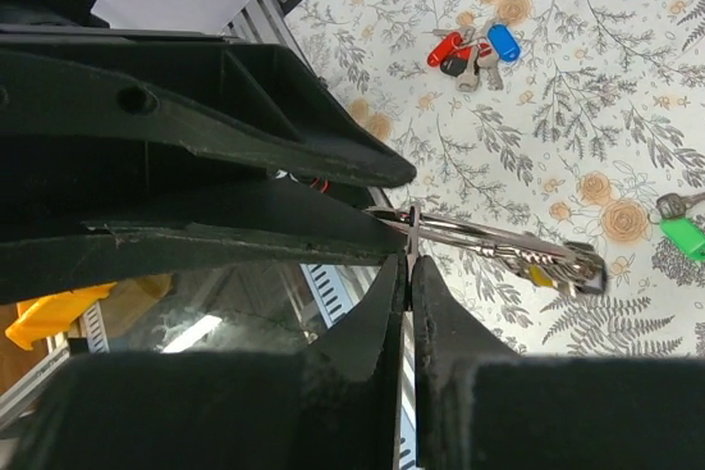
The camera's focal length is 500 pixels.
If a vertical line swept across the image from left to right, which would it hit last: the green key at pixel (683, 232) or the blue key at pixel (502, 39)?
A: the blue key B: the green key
B
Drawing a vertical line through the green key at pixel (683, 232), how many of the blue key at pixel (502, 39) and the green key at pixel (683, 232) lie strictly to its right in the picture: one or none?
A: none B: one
A
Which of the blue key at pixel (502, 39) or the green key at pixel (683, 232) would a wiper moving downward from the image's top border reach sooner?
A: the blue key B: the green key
A
